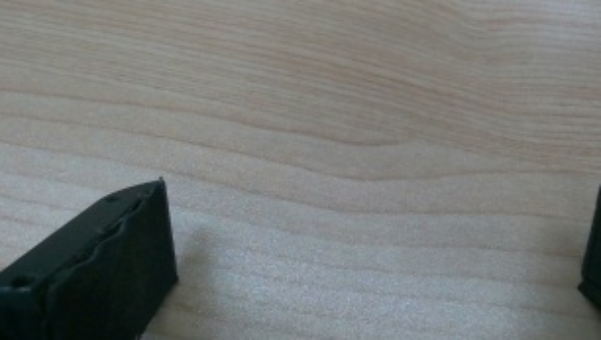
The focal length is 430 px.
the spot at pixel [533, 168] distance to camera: 104mm
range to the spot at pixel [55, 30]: 137mm
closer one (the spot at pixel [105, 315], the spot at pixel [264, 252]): The spot at pixel [105, 315]
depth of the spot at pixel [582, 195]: 100mm
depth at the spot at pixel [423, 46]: 124mm
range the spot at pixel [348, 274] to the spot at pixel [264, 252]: 20mm
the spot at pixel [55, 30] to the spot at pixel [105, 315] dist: 105mm
